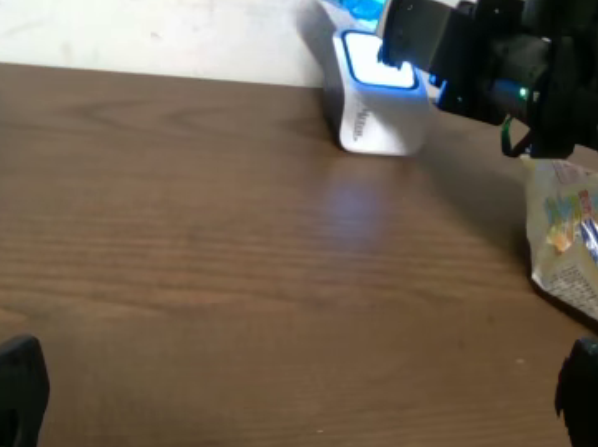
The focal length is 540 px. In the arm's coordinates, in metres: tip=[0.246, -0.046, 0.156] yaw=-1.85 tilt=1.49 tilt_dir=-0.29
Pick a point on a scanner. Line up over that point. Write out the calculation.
Scanner: at (375, 91)
Going straight down, the gripper lands: below the image
Gap right in the image: about 0.087 m
Gap up in the image: about 0.404 m
Image right, in the arm's axes = (cos(yaw), sin(yaw)) = (cos(-1.85), sin(-1.85)) = (-0.276, -0.961)
Image up, in the arm's axes = (-sin(yaw), cos(yaw)) = (0.961, -0.276)
Move = gap right * image right + gap up * image up = 0.087 * (-0.276, -0.961) + 0.404 * (0.961, -0.276) = (0.364, -0.195) m
New position = tip + move = (0.246, -0.046) + (0.364, -0.195) = (0.610, -0.241) m
Distance to move = sqrt(0.364^2 + (-0.195)^2) = 0.413 m
Lined up before the move (within 0.02 m)? 0.413 >= 0.02, so no
